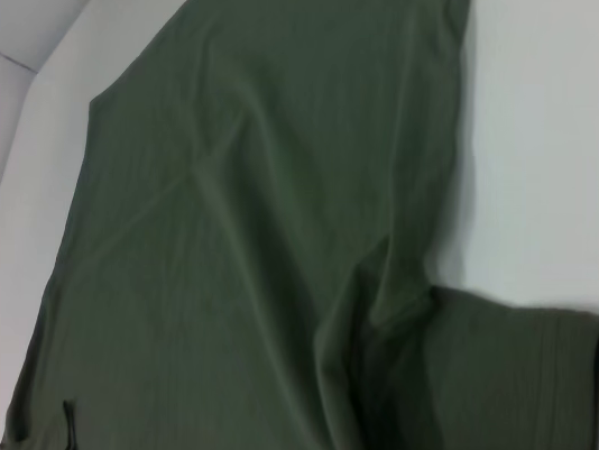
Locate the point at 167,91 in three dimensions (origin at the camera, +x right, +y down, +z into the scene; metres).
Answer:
(-0.122, -0.124, 0.628)

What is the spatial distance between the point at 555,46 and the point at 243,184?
0.216 m

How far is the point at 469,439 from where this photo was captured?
24.1 centimetres

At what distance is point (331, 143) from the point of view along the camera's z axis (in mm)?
380

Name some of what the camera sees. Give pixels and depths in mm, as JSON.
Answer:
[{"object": "shirt", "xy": [266, 222], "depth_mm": 398}]

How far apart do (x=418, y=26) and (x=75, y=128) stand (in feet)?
1.975

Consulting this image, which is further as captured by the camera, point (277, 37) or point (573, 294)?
point (277, 37)

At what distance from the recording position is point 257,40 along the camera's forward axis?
1.684 feet

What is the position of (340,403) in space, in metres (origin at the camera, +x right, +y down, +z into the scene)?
(0.016, 0.071, 0.274)

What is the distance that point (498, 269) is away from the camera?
26.2cm

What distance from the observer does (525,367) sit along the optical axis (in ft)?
0.770

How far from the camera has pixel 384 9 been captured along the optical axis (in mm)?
391

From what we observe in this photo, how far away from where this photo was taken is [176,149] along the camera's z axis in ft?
1.832

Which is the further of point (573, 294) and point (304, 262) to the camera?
point (304, 262)

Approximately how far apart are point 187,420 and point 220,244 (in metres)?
0.110

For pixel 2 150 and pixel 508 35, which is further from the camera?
pixel 2 150

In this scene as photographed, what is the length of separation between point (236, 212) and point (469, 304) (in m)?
0.199

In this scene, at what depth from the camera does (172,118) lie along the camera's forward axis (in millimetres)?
593
